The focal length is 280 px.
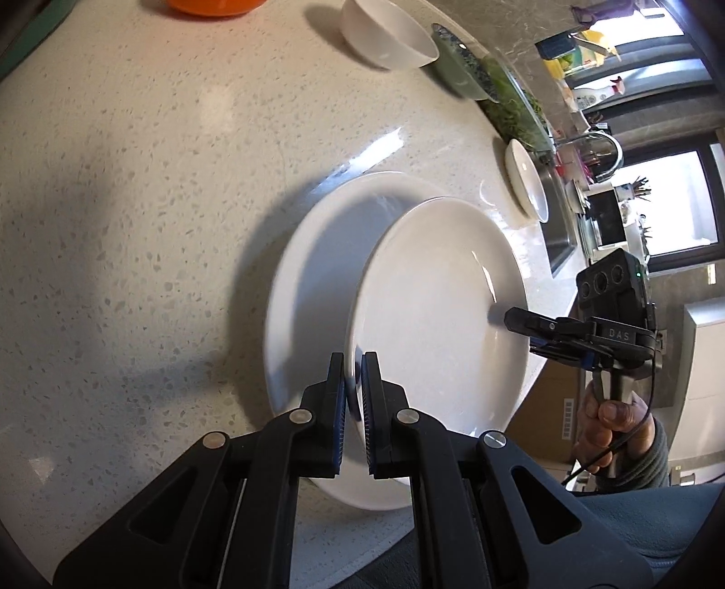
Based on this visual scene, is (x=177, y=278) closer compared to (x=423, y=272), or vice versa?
(x=177, y=278)

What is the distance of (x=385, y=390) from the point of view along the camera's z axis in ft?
0.302

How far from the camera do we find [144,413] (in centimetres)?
9.7

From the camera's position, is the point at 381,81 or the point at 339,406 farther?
the point at 381,81

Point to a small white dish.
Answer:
(528, 181)

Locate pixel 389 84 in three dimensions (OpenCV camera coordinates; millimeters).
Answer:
(32, -239, 254)

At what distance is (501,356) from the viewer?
0.698 feet

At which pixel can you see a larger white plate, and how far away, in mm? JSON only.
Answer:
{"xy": [316, 271], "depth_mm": 146}

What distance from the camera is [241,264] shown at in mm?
141

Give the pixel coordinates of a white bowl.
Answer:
(385,36)

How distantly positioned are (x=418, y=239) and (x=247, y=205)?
0.103 m

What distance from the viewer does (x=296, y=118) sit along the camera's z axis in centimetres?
17.6

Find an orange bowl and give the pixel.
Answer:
(209, 6)

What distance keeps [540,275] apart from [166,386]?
1.819 feet

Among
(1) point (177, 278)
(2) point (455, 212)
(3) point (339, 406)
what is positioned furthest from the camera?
(2) point (455, 212)

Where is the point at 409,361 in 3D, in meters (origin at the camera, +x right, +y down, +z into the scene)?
(0.030, 0.043, 0.165)

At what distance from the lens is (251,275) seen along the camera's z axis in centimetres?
14.4

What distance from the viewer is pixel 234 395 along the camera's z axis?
0.128m

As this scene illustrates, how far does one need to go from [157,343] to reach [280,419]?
0.284ft

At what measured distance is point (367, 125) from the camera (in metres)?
0.218

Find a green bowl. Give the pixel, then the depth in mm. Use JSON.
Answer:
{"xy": [458, 68], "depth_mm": 303}

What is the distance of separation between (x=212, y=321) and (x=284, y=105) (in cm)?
16.2
